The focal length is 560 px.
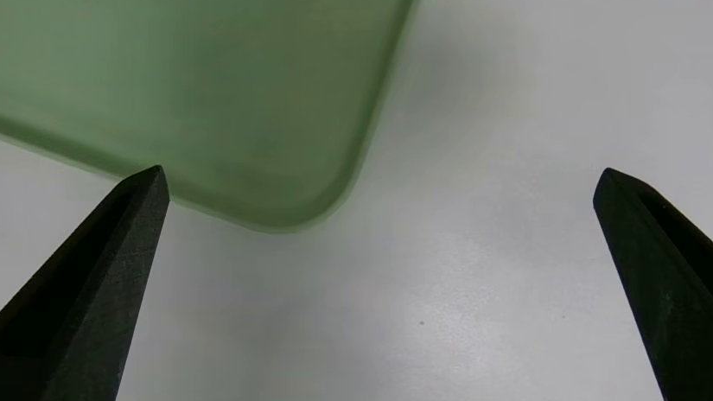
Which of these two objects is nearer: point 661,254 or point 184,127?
point 661,254

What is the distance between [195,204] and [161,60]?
6.1cm

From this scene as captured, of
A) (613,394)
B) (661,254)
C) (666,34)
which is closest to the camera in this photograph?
(661,254)

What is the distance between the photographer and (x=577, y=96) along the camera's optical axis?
0.228 m

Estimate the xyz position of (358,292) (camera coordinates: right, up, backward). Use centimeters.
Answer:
(0.0, -4.0, -24.2)

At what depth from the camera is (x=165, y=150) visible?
0.768 feet

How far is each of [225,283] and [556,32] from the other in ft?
0.561

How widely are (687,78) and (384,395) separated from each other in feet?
0.592

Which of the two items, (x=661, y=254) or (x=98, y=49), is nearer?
(x=661, y=254)

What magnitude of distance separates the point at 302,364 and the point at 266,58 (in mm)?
133

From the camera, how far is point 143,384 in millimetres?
251

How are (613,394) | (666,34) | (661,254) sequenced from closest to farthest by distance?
(661,254), (666,34), (613,394)

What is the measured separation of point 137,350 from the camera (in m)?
0.249

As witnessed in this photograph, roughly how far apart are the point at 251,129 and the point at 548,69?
0.400 ft

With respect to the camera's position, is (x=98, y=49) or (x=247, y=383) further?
(x=247, y=383)

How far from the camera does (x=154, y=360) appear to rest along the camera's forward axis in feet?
0.819

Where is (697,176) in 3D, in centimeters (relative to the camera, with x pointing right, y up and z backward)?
(13.7, 1.0, -23.1)

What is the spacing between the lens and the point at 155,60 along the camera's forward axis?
9.02 inches

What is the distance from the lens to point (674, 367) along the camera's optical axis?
0.292 feet

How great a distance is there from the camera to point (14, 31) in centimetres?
22.9

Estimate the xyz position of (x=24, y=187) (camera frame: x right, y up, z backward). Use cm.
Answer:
(-14.6, 0.6, -23.9)

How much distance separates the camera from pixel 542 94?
0.749ft

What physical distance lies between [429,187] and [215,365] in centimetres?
12.4
